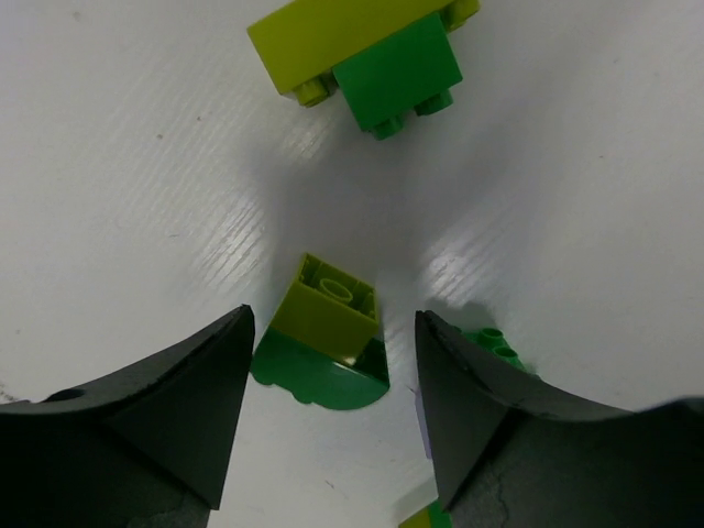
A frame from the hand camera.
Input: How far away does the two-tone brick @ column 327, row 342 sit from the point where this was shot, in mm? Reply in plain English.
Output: The range from the camera to the two-tone brick @ column 327, row 342 is 142 mm.
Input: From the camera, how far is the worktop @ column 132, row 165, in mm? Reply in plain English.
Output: From the lens, the worktop @ column 132, row 165 is about 154 mm away.
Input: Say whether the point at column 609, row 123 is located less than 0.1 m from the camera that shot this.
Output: No
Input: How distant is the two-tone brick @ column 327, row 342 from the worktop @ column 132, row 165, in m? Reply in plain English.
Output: Going straight from the worktop @ column 132, row 165 to the two-tone brick @ column 327, row 342 covers 0.094 m.
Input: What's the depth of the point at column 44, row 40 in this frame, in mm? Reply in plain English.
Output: From the viewpoint of this photo, the point at column 44, row 40 is 140 mm away.
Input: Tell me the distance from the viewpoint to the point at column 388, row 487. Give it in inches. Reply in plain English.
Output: In camera coordinates, the point at column 388, row 487 has a depth of 7.9 in.
